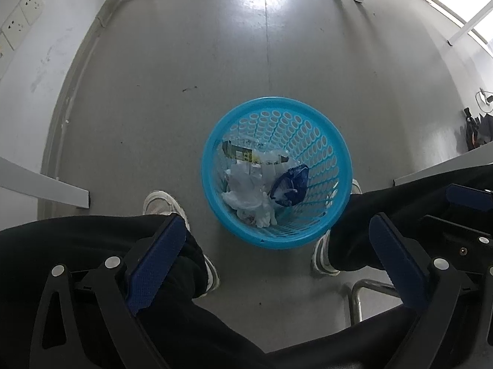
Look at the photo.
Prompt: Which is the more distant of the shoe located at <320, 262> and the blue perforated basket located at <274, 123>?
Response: The shoe.

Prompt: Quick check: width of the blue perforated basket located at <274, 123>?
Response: About 26cm.

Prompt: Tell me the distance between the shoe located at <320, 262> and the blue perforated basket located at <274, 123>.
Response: About 38cm.

